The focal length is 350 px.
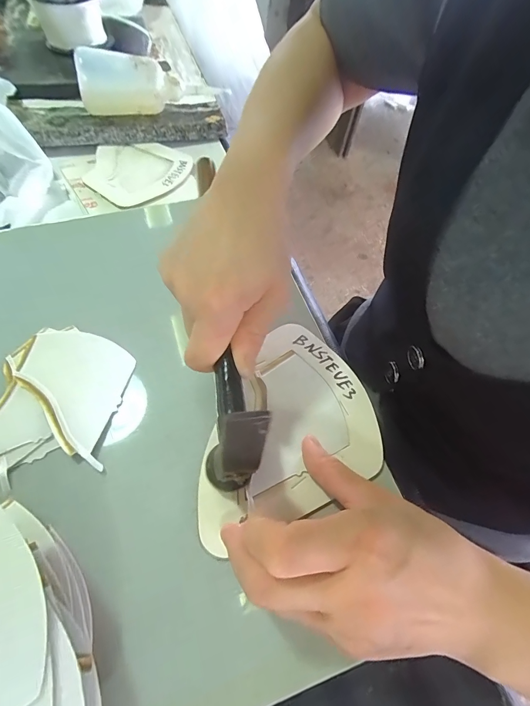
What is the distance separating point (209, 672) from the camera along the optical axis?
0.598 feet

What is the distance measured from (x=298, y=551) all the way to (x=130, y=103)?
1.718 feet

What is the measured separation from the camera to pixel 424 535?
0.174m

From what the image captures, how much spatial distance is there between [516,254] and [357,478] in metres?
0.146

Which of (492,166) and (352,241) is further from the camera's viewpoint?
(352,241)

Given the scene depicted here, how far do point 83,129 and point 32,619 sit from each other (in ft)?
1.645

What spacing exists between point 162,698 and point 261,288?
217 mm

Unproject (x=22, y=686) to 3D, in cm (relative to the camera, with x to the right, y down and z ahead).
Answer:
(-9.4, 12.9, 13.6)

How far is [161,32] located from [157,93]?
33.8cm

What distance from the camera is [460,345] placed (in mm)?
189

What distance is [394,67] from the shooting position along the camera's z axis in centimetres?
25.1

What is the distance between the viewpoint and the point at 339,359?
0.277 metres

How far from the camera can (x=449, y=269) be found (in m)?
0.189

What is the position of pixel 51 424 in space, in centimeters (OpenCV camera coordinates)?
(-14.4, 4.8, 23.6)

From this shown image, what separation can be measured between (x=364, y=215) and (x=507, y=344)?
1648mm

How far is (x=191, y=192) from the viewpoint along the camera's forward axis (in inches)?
17.05

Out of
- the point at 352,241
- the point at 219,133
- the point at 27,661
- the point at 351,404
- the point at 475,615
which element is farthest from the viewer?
the point at 352,241

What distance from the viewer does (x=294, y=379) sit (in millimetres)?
266

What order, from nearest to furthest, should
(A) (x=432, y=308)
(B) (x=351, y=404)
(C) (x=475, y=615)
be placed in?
1. (C) (x=475, y=615)
2. (A) (x=432, y=308)
3. (B) (x=351, y=404)

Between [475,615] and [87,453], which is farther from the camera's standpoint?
[87,453]

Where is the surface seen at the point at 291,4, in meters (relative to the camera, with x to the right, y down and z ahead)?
(0.151, -2.011, 2.021)

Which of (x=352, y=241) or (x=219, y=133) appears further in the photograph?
(x=352, y=241)

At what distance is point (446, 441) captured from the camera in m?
0.252
